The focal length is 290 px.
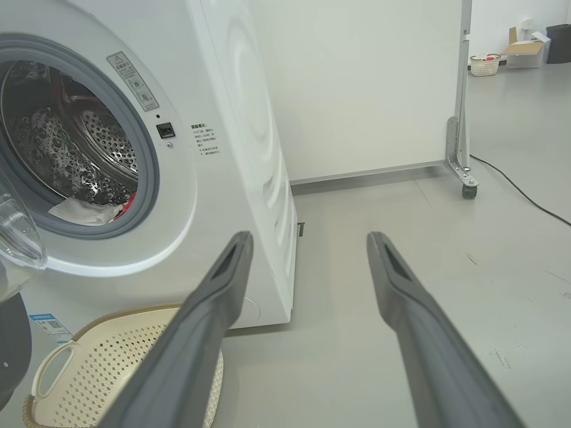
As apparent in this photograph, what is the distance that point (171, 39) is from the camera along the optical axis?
0.371 m

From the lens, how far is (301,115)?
954 mm

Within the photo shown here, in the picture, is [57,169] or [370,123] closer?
[57,169]

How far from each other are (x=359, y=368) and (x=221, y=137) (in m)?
0.455

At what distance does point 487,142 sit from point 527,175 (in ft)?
1.221

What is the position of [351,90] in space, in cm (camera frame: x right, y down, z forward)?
(20.1, -37.2, 90.0)

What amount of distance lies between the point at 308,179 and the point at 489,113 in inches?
48.94

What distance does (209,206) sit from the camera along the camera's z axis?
46.8cm

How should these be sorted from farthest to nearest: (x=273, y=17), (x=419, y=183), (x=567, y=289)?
(x=419, y=183) → (x=273, y=17) → (x=567, y=289)

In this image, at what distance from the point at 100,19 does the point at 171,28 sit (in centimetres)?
8.3

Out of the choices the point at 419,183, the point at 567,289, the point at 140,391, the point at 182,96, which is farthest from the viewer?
the point at 419,183

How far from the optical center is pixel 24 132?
1.777 ft

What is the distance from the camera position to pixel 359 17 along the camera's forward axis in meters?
0.805

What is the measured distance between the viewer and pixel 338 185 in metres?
1.189

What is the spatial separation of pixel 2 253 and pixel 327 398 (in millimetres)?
497

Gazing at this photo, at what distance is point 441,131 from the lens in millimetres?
938

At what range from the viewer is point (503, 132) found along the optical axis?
1.311 m

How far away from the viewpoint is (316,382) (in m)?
0.500

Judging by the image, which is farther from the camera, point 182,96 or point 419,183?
point 419,183

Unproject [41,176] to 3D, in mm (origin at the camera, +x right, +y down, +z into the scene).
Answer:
(-462, -71, 567)

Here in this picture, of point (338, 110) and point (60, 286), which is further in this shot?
point (338, 110)

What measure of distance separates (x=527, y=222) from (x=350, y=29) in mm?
711

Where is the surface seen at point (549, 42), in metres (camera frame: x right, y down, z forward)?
(2.030, -1.330, 2.162)
